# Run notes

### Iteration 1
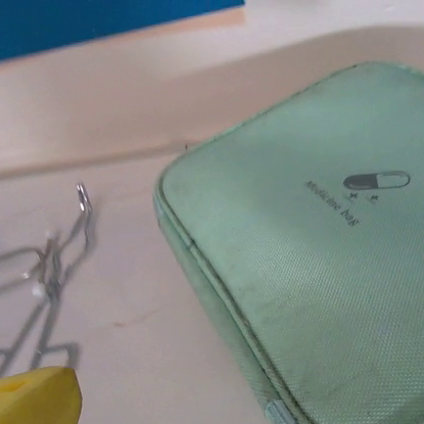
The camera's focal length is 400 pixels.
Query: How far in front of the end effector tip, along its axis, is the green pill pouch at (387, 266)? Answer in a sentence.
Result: Ignoring sideways offset, the green pill pouch at (387, 266) is ahead of the fingertips along the gripper's axis by 10.7 centimetres.
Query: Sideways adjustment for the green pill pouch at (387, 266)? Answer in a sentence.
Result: Relative to the jaws, the side-to-side position of the green pill pouch at (387, 266) is 5.5 centimetres right.

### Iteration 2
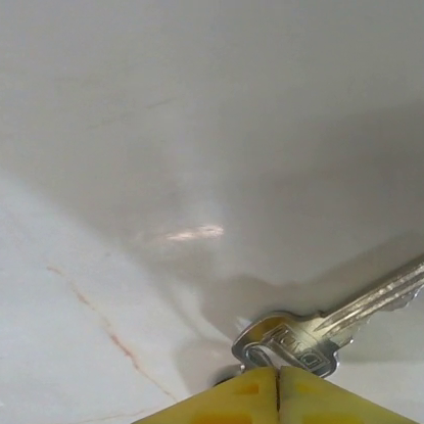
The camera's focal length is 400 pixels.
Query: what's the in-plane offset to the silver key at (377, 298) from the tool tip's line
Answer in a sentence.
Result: To center the silver key at (377, 298) on the tool axis, the gripper moves 2.2 centimetres right and 2.2 centimetres up.
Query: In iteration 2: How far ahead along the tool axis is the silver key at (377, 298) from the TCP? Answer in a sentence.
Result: The along-axis distance from the fingertips to the silver key at (377, 298) works out to 0.5 centimetres.

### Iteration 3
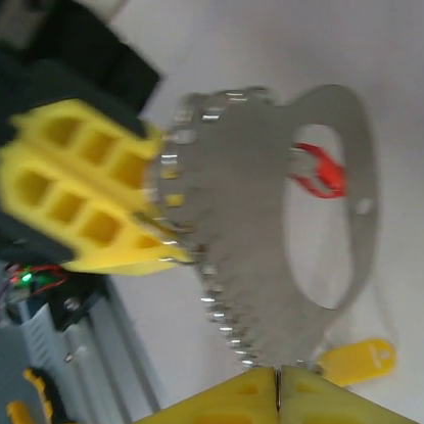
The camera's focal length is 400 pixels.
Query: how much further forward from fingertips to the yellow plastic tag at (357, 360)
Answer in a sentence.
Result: The remaining forward travel before the fingers are even with the yellow plastic tag at (357, 360) is 11.7 centimetres.

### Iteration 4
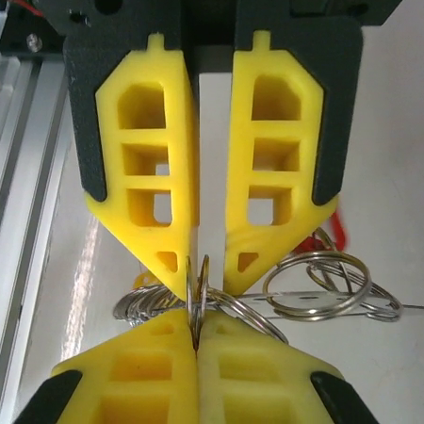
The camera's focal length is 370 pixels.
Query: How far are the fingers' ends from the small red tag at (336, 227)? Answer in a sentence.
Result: The distance from the fingertips to the small red tag at (336, 227) is 19.6 centimetres.

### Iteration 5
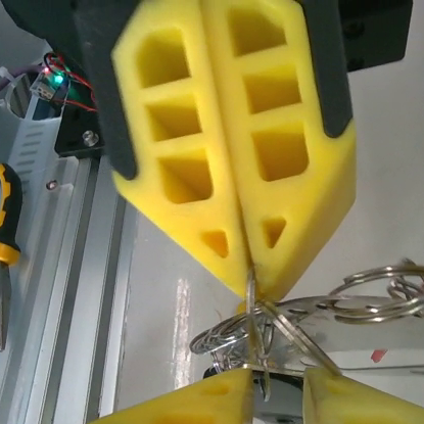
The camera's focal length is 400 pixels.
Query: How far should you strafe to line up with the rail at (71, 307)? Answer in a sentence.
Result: The left/right gap between the gripper fingers and the rail at (71, 307) measures 14.4 centimetres left.
